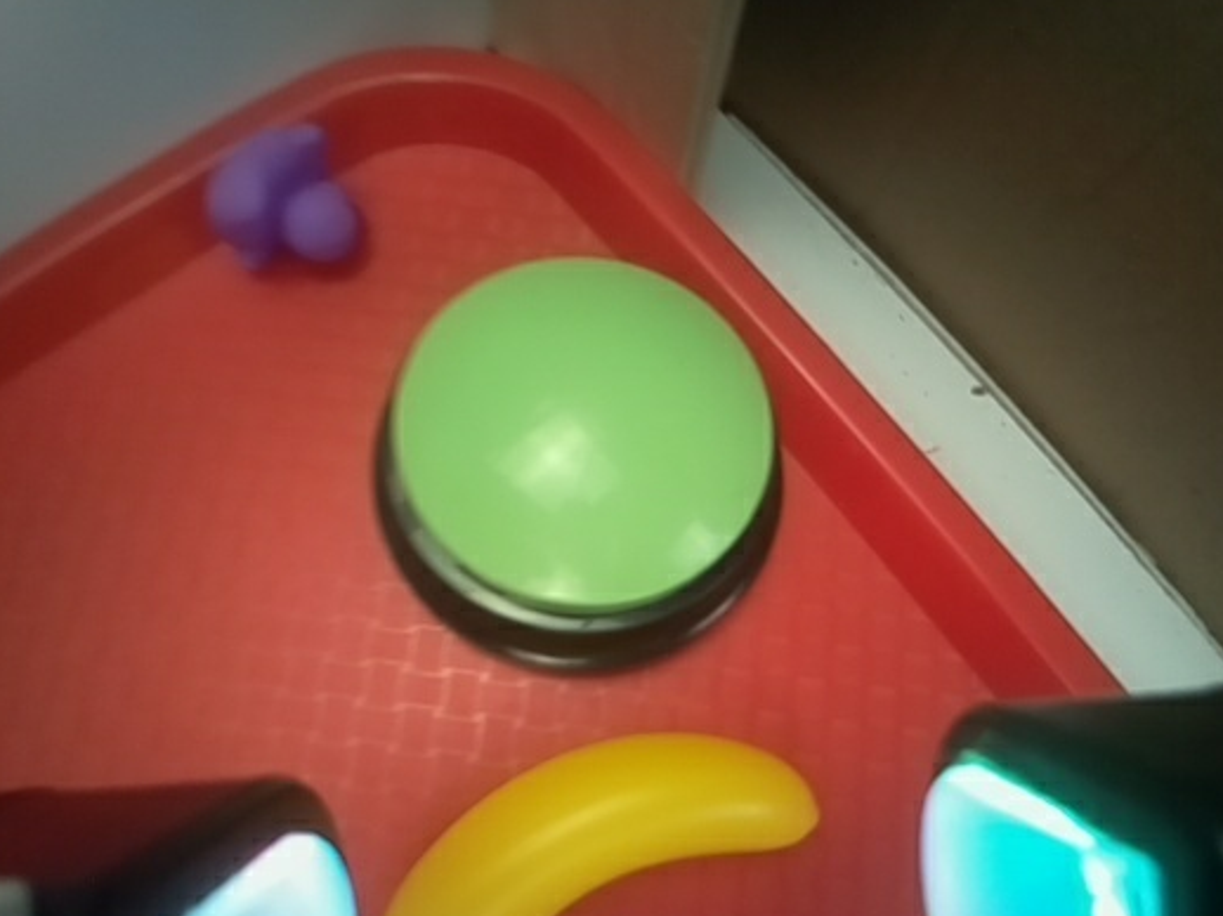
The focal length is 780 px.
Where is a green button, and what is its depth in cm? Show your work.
Position in the image: (584, 435)
Edges: (452, 302), (713, 563)
Size in pixels = √((713 − 452)² + (563 − 302)²) = 369 px
Physical size ≈ 6.8 cm
Depth = focal length × physical size ÷ size in pixels = 780 × 6.8 ÷ 369 = 14.4 cm
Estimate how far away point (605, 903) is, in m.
0.154
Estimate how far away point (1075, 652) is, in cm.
16.1
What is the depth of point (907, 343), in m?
0.199
